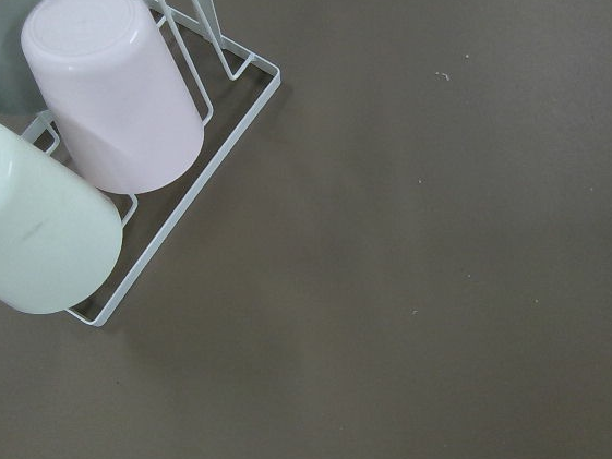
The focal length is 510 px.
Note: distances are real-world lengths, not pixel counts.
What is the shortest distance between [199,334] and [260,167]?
0.126 meters

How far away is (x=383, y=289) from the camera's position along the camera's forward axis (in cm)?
34.5

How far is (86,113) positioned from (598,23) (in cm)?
39.7

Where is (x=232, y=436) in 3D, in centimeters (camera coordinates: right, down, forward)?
(-4.6, 13.1, 31.7)

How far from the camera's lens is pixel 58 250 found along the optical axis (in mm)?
227

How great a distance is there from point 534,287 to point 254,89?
0.247m

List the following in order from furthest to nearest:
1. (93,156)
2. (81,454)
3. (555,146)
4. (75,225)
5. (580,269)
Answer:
(555,146) → (580,269) → (81,454) → (93,156) → (75,225)

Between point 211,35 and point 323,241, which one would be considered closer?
point 211,35

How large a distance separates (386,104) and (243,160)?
0.117 meters

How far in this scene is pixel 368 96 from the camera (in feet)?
1.277

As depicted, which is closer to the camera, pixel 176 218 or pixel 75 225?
pixel 75 225

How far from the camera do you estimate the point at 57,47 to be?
213 mm

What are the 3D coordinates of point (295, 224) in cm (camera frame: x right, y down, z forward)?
(-0.8, -0.4, 35.9)

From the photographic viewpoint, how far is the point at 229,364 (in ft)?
1.082

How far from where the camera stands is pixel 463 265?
351 mm

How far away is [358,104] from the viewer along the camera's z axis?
387 millimetres

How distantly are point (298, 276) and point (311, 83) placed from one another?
0.497ft

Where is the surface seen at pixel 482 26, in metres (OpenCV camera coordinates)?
(0.141, -0.162, 0.409)

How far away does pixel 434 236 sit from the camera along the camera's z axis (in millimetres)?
357

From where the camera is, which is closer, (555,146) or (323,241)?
(323,241)

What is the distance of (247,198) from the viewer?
1.195ft

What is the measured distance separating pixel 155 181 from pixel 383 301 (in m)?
0.168

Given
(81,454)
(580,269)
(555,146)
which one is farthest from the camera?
(555,146)
